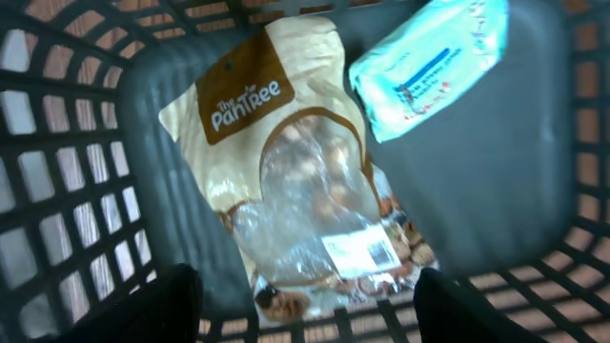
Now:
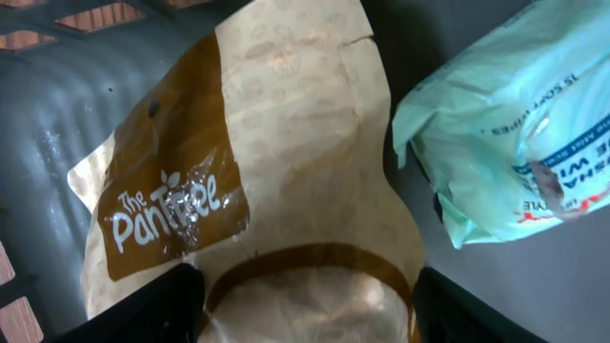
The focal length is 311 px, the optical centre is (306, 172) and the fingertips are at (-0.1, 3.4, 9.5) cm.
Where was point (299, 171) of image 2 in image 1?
[312, 78]
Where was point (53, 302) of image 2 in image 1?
[144, 196]
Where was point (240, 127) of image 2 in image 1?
[287, 63]
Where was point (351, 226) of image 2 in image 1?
[332, 104]
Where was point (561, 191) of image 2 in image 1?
[413, 100]
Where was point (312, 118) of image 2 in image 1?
[315, 59]
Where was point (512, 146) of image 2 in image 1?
[392, 77]
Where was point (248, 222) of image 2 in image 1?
[294, 97]
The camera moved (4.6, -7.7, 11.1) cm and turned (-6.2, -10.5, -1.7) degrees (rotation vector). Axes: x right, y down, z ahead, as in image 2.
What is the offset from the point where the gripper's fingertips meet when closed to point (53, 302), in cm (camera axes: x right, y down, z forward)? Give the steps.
Same point in image 1: (144, 196)
Lens distortion: small
Corrected for the turn = (144, 196) rotated by (6.2, 10.5, 1.7) degrees = (211, 158)
Parallax in x = 211 − 53 = 158 px
Pixels from centre = 211 − 306 = -95 px
Depth = (focal length × move right − pixels from centre × move ahead) / parallax = (311 × 4.6 − (-95) × 11.1) / 158 = (1430.6 − (-1054.5)) / 158 = 2485.1 / 158 = 15.7 cm
Right of the camera ≈ -13.0 cm
Down from the camera ≈ 6.7 cm
From the fingertips = (right, down, depth) − fingertips = (-13.0, 6.7, 15.7) − (-0.1, 3.4, 9.5) = (-12.9, 3.3, 6.2) cm
Is that point where the fingertips would close? no
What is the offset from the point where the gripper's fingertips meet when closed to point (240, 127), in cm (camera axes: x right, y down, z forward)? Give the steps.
Same point in image 1: (287, 63)
Lens distortion: small
Corrected for the turn = (287, 63) rotated by (6.2, 10.5, 1.7) degrees = (349, 23)
Parallax in x = 349 − 240 = 109 px
Pixels from centre = 349 − 306 = 43 px
Depth = (focal length × move right − pixels from centre × move ahead) / parallax = (311 × 4.6 − 43 × 11.1) / 109 = (1430.6 − 477.3) / 109 = 953.3 / 109 = 8.7 cm
Right of the camera = (x − centre x) × depth / focal length = (240 − 306) × 8.7 / 311 = -1.8 cm
Down from the camera = (y − centre y) × depth / focal length = (127 − 172) × 8.7 / 311 = -1.3 cm
From the fingertips = (right, down, depth) − fingertips = (-1.8, -1.3, 8.7) − (-0.1, 3.4, 9.5) = (-1.7, -4.7, -0.8) cm
Is that point where the fingertips would close? no
